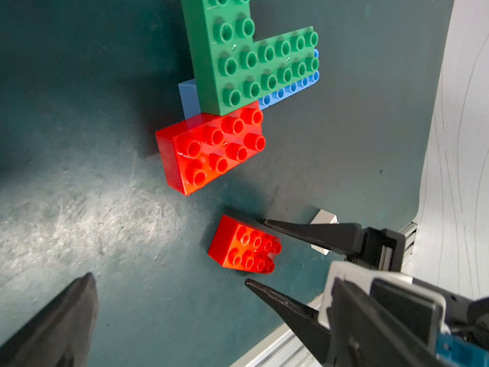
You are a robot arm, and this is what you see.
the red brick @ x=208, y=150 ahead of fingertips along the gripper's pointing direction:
65 mm
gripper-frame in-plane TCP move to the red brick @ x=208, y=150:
left 4 mm, then up 19 mm
